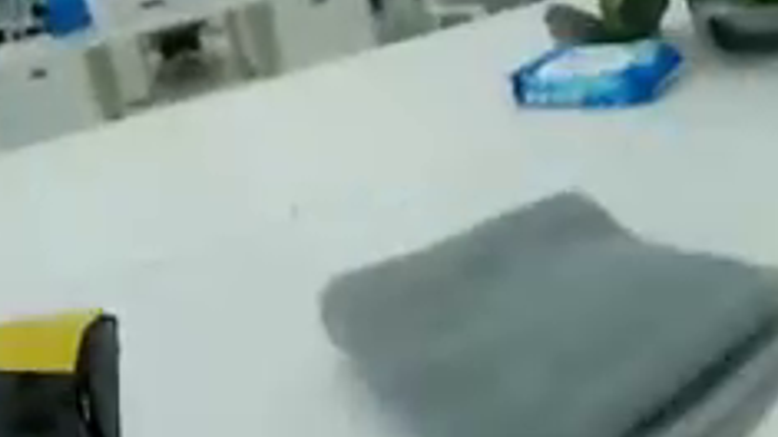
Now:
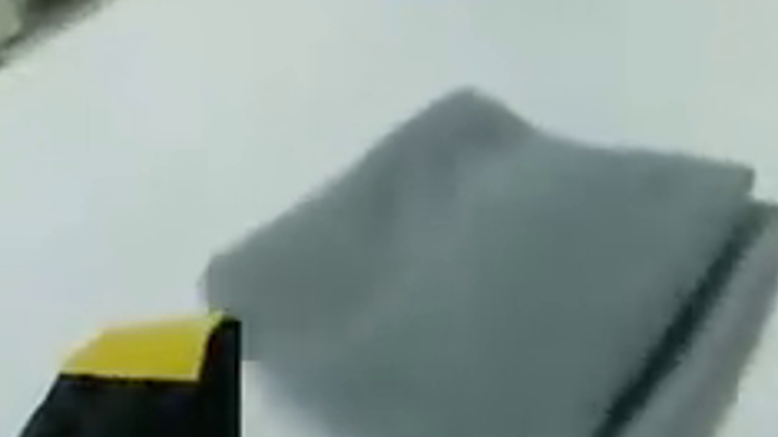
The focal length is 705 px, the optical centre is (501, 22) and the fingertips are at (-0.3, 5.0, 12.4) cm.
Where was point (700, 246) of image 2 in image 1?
[737, 323]
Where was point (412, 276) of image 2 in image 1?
[499, 315]
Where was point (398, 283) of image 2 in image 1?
[486, 318]
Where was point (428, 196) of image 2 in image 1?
[526, 262]
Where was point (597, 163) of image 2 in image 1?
[668, 256]
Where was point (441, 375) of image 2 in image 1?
[507, 384]
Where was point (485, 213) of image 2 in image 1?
[570, 278]
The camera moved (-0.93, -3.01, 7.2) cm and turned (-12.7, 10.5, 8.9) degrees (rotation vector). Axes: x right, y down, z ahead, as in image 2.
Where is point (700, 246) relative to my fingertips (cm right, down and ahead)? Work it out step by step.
Match in image 1: (737, 323)
Lens distortion: too large to triangulate
Depth by eye ≈ 25.3 cm
Right of the camera ≈ 7.6 cm
Down from the camera ≈ 8.6 cm
From the fingertips = (right, down, depth) − fingertips = (7.6, 8.6, 25.3) − (-0.3, 5.0, 12.4) = (7.9, 3.6, 12.9) cm
Would closing now pinch that exact spot? no
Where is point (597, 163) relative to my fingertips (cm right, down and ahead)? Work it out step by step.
Match in image 1: (668, 256)
Lens distortion: too large to triangulate
Depth by eye ≈ 31.1 cm
Right of the camera ≈ 4.3 cm
Down from the camera ≈ 6.4 cm
From the fingertips = (right, down, depth) − fingertips = (4.3, 6.4, 31.1) − (-0.3, 5.0, 12.4) = (4.6, 1.4, 18.7) cm
Would closing now pinch that exact spot? no
